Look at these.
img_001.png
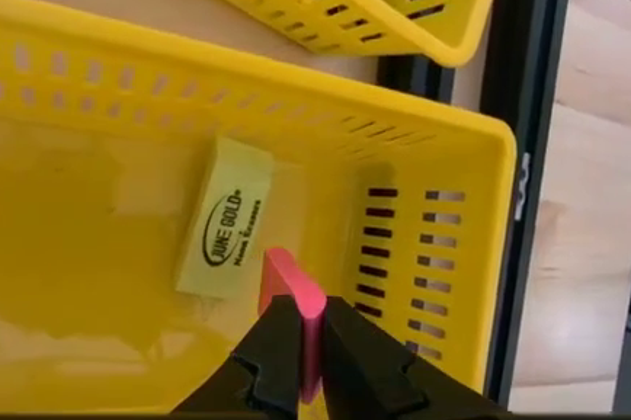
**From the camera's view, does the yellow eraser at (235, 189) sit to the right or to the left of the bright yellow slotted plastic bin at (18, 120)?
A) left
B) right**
B)

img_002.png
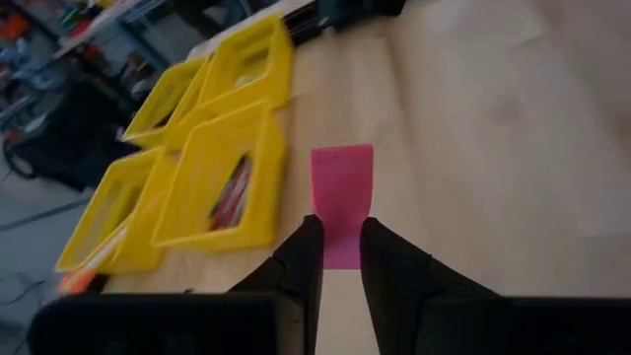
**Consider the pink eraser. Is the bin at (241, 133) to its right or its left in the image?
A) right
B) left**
B)

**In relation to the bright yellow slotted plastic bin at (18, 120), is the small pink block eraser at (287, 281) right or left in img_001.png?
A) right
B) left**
A)

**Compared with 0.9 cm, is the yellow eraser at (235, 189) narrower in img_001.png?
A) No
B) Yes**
A)

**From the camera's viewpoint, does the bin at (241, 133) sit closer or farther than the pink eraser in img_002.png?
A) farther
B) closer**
A)

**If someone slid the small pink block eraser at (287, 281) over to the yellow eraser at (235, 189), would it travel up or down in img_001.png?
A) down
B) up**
B)

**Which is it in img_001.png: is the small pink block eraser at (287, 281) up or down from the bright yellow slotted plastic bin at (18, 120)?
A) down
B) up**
A)

